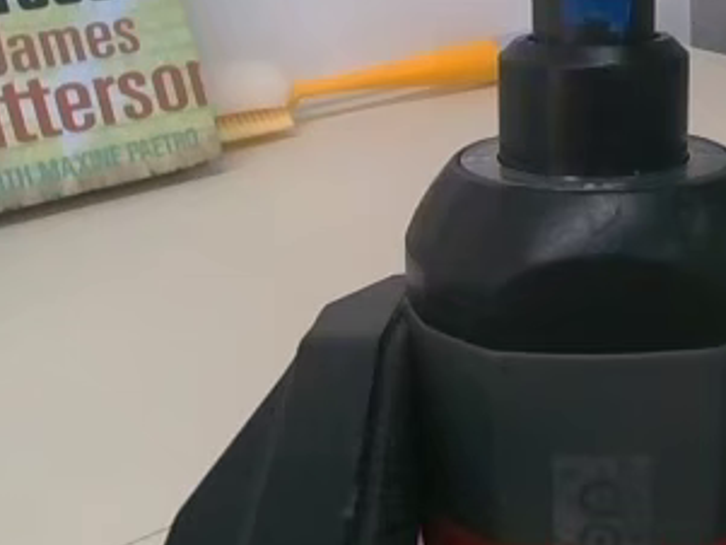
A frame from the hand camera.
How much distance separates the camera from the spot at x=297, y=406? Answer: About 7.3 cm
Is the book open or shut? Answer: Shut
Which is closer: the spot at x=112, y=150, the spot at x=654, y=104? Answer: The spot at x=654, y=104
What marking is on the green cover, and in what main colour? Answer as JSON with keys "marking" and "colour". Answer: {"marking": "large printed lettering", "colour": "dark red"}
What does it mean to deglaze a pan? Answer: Loosening browned bits with liquid
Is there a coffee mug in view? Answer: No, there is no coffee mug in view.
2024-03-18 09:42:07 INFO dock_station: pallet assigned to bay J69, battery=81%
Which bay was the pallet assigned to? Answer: Bay J69
